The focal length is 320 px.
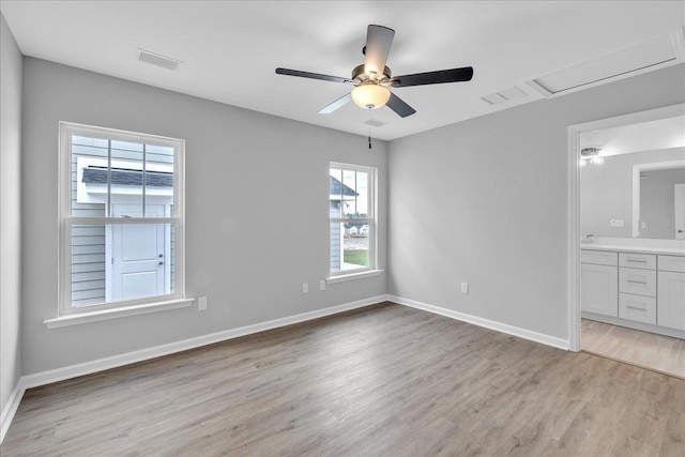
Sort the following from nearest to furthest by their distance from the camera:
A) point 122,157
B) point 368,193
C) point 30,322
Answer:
point 30,322, point 122,157, point 368,193

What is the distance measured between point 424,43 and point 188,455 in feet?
9.97

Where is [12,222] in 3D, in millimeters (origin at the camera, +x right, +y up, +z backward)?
(-2297, 45, -2199)

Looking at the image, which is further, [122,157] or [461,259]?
[461,259]

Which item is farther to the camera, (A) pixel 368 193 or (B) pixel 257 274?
(A) pixel 368 193

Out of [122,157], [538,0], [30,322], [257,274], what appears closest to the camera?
[538,0]

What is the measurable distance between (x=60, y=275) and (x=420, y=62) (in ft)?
11.3

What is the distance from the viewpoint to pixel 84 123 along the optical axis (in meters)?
2.70

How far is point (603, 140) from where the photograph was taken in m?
4.34

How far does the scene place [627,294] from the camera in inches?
149

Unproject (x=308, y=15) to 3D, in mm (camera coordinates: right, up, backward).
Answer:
(-214, 1351, -2006)

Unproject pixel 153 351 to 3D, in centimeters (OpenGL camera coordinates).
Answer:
(-180, -118, -302)

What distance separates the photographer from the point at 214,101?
11.1 ft

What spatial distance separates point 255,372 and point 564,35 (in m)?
3.51

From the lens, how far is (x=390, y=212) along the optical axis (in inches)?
201

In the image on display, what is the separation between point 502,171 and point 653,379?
2312 mm

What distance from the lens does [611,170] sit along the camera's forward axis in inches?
175

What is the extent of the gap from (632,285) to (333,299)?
143 inches

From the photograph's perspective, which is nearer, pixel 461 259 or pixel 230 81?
pixel 230 81

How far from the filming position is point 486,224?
3.88 metres

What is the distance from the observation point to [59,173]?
2609 millimetres

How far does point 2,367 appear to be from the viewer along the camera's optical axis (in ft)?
6.52

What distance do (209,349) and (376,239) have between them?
2.82m
